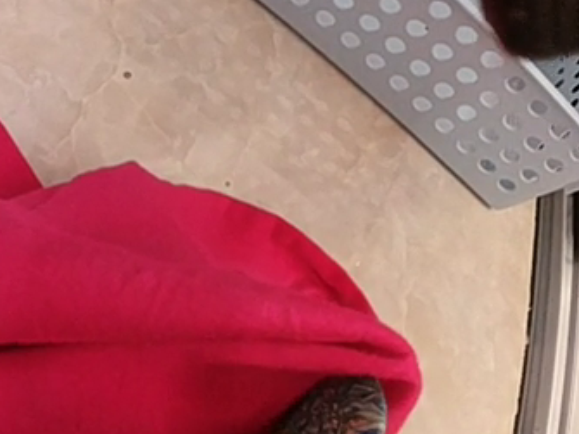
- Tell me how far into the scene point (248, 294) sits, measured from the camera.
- Looks like 10.4 cm.
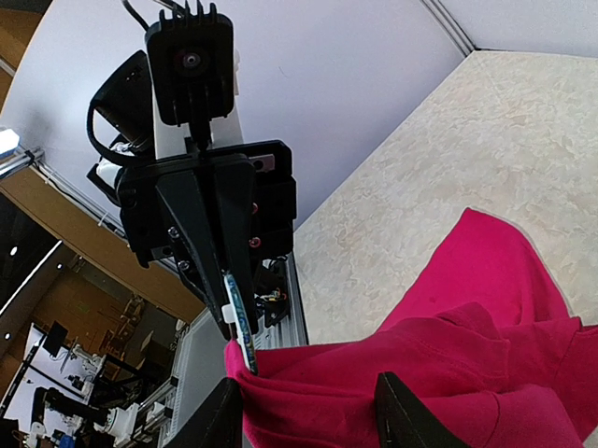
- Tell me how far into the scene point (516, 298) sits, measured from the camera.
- Looks like 27.3 cm.
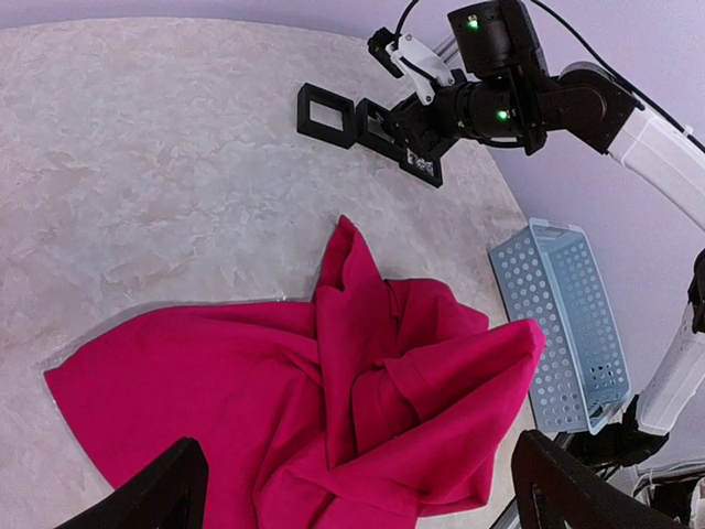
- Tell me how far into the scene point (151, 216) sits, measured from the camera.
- Looks like 28.6 cm.
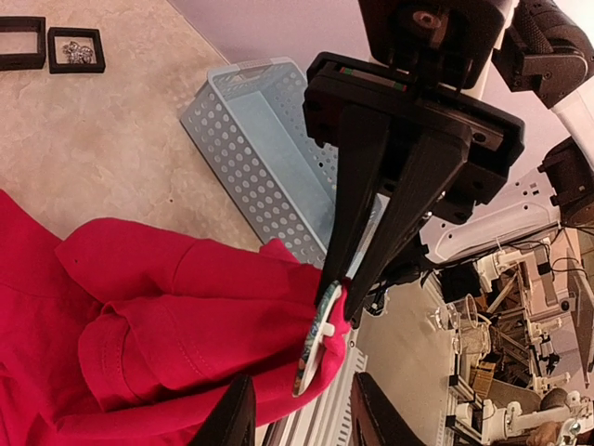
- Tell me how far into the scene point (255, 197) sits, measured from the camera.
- Looks like 37.9 cm.
